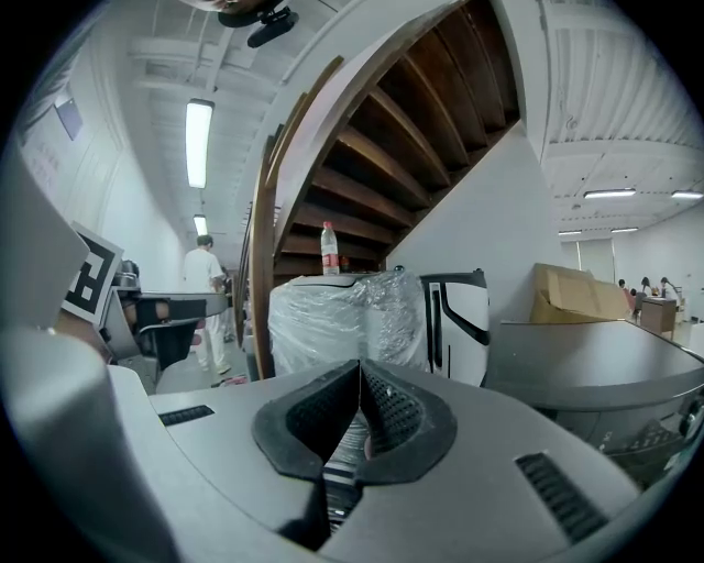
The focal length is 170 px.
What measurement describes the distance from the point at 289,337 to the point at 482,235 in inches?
63.15

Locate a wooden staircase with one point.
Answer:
(385, 122)

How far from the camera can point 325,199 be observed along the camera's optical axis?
3.405 feet

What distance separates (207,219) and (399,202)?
3.630 metres

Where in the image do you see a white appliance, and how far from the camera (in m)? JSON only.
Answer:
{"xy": [455, 319], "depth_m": 0.965}

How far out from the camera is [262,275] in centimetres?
106.3

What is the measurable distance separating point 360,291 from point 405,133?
98.6cm

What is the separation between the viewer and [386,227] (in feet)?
5.409

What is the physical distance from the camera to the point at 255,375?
1.224m

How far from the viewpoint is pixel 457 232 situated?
4.480 ft

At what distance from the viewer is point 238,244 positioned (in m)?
3.811

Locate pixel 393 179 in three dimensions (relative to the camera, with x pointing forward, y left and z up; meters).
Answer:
(1.052, -0.250, 0.709)

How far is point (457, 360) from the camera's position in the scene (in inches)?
36.91

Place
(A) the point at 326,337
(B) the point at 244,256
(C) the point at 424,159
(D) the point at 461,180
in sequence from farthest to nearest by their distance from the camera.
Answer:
1. (B) the point at 244,256
2. (D) the point at 461,180
3. (C) the point at 424,159
4. (A) the point at 326,337

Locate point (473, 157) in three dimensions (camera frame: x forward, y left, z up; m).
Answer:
(1.124, -1.053, 1.118)

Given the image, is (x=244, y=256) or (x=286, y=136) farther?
(x=244, y=256)

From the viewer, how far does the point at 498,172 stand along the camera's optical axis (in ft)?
3.387

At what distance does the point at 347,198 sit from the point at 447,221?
0.984m

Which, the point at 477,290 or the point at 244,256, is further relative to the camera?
the point at 244,256
